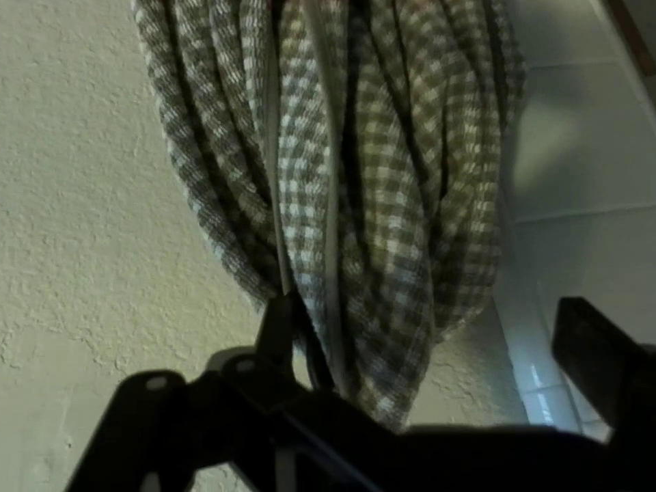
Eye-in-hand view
* **sensor-to-pixel (x=37, y=116) distance:** 32.9 centimeters
* **range offset pixel (x=47, y=37) behind pixel (x=105, y=430):** 26.3 centimeters
* **pixel (x=534, y=203) camera distance:** 29.4 centimeters
* **camera depth of pixel (x=526, y=262):** 28.0 centimeters
